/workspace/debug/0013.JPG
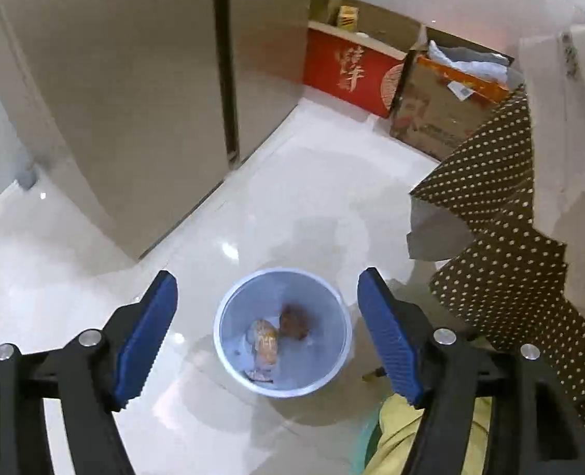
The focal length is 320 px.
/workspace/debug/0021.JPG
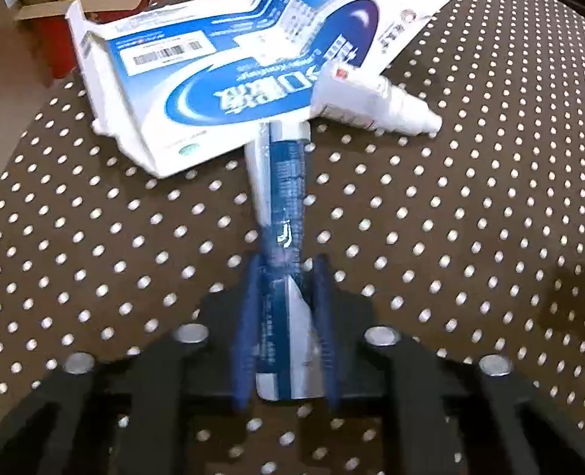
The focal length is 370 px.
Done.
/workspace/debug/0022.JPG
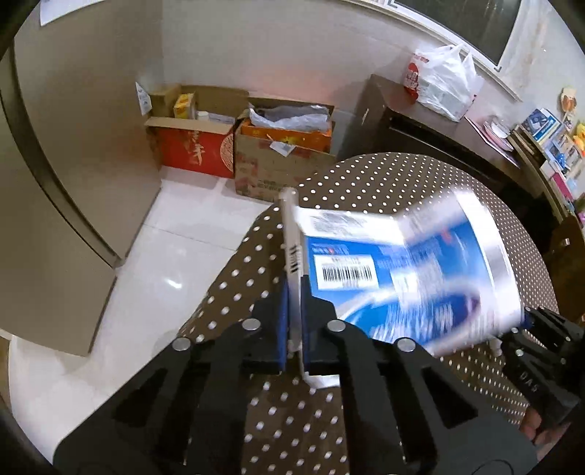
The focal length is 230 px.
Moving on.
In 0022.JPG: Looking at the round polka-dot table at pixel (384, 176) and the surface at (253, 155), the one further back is the surface at (253, 155).
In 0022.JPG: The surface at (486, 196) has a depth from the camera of 264 mm.
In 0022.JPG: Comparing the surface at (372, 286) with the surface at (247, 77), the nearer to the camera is the surface at (372, 286).
